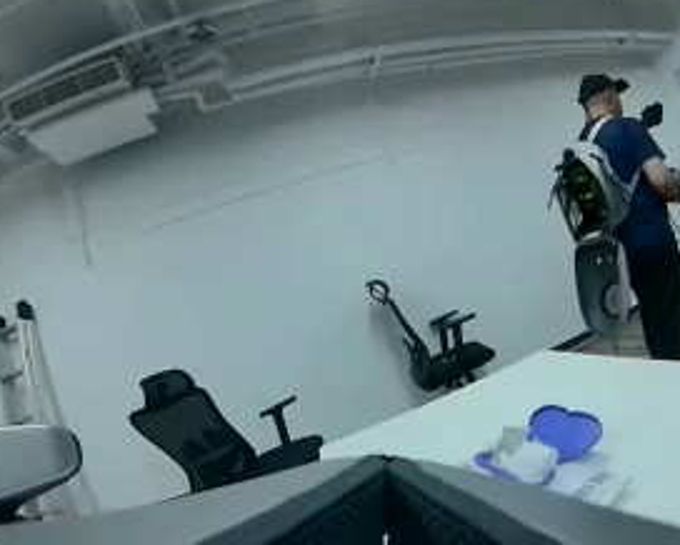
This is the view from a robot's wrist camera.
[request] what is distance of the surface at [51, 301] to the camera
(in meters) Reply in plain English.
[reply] Roughly 2.78 meters.
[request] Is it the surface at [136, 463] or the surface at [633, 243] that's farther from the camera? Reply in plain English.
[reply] Farther: the surface at [136, 463]
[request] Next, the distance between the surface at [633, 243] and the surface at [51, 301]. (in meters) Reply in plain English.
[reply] approx 3.91 meters
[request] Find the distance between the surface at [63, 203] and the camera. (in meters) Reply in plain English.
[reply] 2.89 meters.
